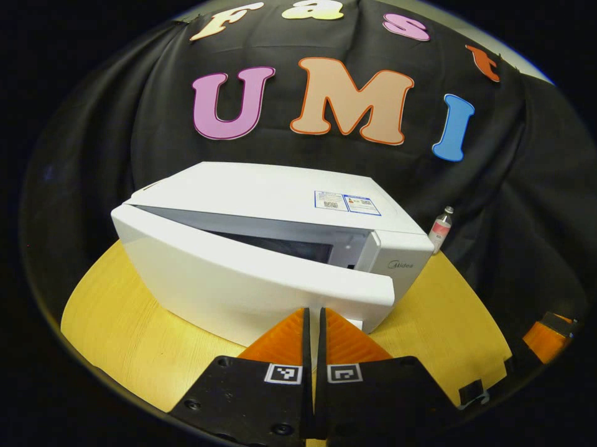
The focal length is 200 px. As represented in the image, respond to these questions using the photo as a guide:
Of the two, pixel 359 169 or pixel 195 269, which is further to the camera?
pixel 359 169

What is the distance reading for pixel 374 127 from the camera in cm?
50.3

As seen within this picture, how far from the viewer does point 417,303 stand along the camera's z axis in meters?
0.369

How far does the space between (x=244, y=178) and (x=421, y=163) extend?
56.5cm

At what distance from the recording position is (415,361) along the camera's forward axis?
2.23 inches

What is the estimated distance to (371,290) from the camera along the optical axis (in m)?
0.130

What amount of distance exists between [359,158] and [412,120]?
0.778 feet

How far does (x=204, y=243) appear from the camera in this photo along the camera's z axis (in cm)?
15.6

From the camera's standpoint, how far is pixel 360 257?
0.216m

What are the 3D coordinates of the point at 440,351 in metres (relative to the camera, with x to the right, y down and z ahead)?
(0.277, 0.292, 0.237)

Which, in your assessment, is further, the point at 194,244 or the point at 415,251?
the point at 415,251

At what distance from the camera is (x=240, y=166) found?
37.3 centimetres

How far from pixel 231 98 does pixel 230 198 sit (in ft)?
1.752

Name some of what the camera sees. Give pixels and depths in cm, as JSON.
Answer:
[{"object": "microwave", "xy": [291, 205], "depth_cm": 22.4}]

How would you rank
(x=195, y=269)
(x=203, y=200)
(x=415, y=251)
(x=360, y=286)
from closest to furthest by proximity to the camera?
(x=360, y=286), (x=195, y=269), (x=415, y=251), (x=203, y=200)

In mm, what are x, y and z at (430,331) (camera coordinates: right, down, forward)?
(272, 261, 289)

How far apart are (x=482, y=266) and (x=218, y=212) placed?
1.059 meters

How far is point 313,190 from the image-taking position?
0.903 ft
